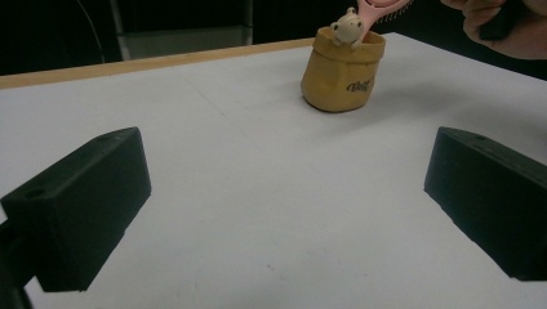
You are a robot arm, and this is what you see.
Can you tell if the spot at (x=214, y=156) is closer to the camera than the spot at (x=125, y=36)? yes
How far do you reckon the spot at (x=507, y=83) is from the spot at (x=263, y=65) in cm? approximately 40 cm
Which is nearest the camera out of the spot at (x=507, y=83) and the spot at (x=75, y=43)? the spot at (x=507, y=83)
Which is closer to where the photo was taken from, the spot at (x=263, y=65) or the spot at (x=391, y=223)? the spot at (x=391, y=223)
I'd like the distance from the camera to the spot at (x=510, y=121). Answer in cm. approximately 35 cm
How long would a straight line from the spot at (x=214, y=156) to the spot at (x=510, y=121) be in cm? approximately 36 cm
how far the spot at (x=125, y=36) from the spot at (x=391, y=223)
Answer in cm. approximately 169 cm
